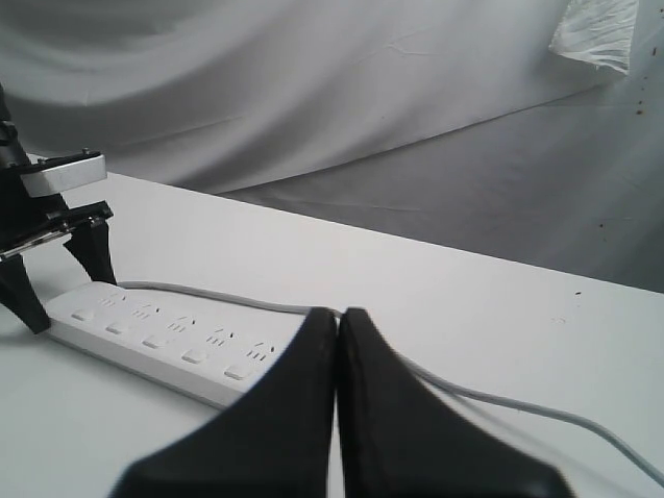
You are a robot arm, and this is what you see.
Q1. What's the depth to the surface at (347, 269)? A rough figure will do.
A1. ~25 inches

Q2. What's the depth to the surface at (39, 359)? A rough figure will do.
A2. ~18 inches

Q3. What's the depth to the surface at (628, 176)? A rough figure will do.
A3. ~41 inches

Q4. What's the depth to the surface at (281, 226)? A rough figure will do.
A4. ~29 inches

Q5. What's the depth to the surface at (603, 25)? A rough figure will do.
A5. ~37 inches

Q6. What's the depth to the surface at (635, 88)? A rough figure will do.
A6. ~39 inches

